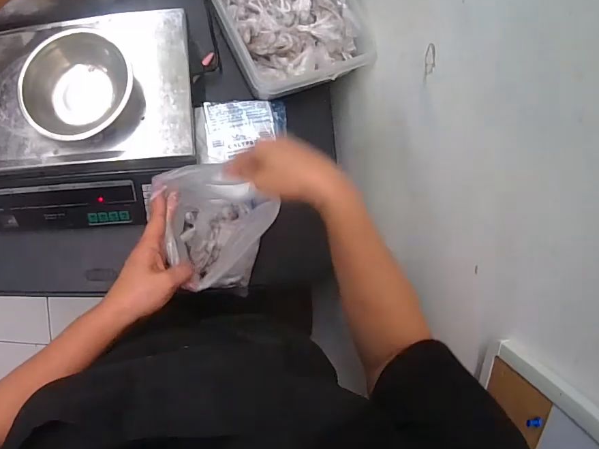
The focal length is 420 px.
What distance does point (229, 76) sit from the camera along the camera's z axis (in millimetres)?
651

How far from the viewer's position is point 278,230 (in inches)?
33.96

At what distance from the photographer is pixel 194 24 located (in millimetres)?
638

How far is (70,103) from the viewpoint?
48.2 cm

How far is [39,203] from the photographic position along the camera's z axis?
1.703 ft

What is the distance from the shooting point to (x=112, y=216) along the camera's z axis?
0.57 metres

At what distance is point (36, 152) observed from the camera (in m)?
0.47

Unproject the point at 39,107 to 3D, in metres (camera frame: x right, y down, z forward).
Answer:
(-0.324, -0.151, 0.443)

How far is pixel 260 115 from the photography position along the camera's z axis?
25.22 inches

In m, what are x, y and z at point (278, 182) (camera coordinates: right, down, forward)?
(-0.021, -0.041, 0.410)

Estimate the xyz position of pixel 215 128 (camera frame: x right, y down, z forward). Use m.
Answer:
(-0.127, -0.149, 0.630)

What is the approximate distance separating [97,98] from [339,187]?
1.125 feet

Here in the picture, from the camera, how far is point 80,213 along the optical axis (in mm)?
556

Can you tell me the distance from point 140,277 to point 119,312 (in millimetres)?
41
